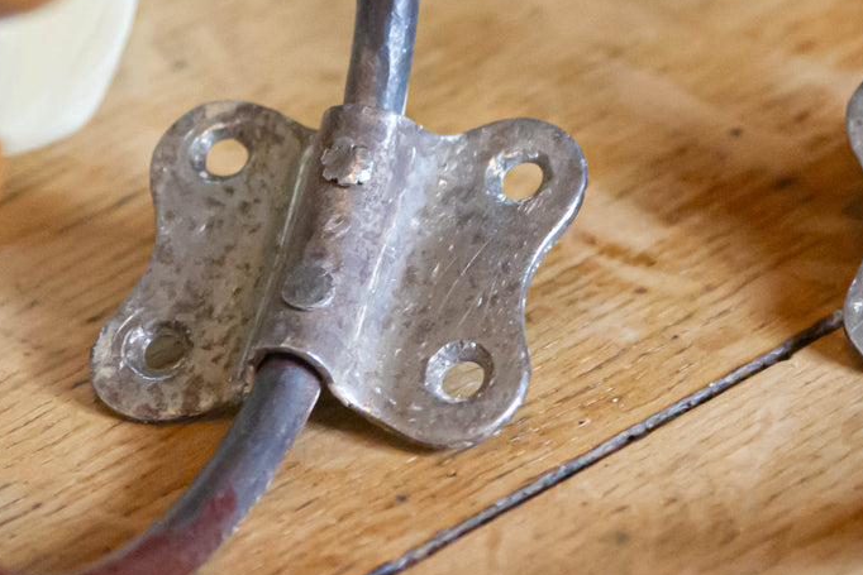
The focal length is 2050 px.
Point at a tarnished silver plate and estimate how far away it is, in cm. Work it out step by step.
Position in the image: (343, 266)
Opposite edges: (101, 329), (566, 226)
Size in the image = √((566 - 101)² + (329 - 226)²) = 476 px
Real size ≈ 5.3 cm
Distance = focal length × real size / size in the image = 2050 × 5.3 / 476 = 22.8 cm
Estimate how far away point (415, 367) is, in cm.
22.0
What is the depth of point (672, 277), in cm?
23.8
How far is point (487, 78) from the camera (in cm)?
27.3
